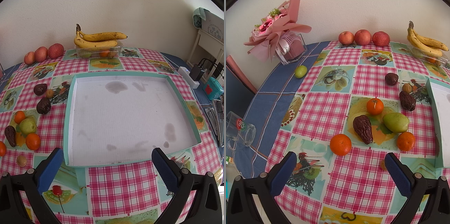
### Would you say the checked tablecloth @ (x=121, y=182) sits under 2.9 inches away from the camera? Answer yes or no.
No

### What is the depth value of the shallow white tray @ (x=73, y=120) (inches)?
8.5 inches

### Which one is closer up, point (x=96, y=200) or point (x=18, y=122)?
Point (x=96, y=200)

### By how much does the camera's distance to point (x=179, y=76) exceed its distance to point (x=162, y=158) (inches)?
10.7 inches

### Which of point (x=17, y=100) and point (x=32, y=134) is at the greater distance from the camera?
Point (x=17, y=100)

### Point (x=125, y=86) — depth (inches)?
11.4 inches

